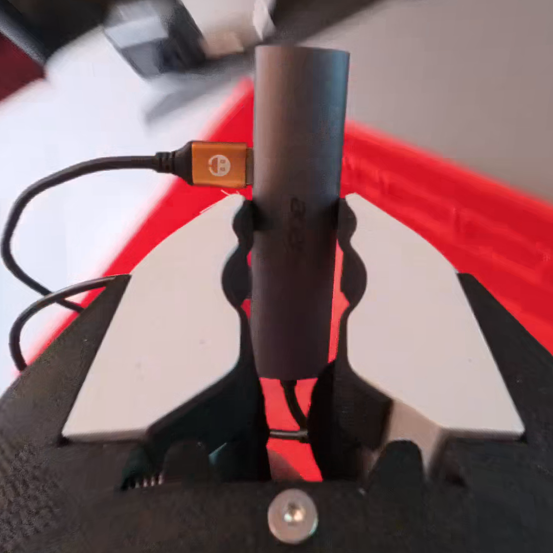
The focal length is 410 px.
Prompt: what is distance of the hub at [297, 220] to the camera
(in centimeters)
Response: approximately 12.9 centimeters

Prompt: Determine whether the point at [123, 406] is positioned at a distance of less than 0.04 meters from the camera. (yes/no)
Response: no

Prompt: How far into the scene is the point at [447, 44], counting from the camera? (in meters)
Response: approximately 0.316 meters

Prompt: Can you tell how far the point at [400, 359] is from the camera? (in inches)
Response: approximately 2.9 inches

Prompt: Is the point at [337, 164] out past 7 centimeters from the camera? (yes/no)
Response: yes

